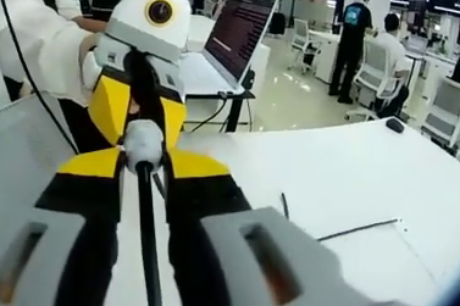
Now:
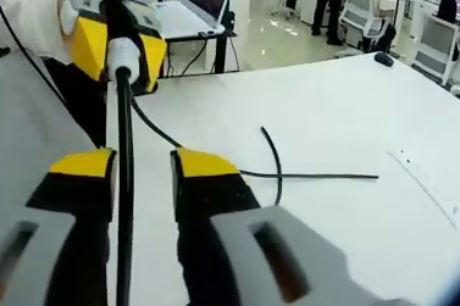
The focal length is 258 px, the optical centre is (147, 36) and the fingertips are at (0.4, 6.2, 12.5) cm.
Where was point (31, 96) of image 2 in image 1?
[44, 141]
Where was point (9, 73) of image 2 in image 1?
[24, 116]
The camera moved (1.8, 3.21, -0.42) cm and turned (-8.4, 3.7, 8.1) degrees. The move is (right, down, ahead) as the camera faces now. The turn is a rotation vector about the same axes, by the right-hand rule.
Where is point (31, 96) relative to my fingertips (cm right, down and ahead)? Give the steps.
Match in image 1: (44, 141)
Lens distortion: too large to triangulate
Depth by eye ≈ 31.3 cm
Right of the camera ≈ -15.6 cm
Down from the camera ≈ 8.0 cm
From the fingertips = (right, down, depth) - fingertips = (-15.6, 8.0, 31.3) - (0.4, 6.2, 12.5) = (-16.0, 1.8, 18.8) cm
Between the fingers? no
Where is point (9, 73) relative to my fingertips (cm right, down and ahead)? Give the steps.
Match in image 1: (24, 116)
Lens distortion: too large to triangulate
Depth by eye ≈ 29.0 cm
Right of the camera ≈ -17.5 cm
Down from the camera ≈ 4.7 cm
From the fingertips = (right, down, depth) - fingertips = (-17.5, 4.7, 29.0) - (0.4, 6.2, 12.5) = (-17.9, -1.5, 16.5) cm
Between the fingers? no
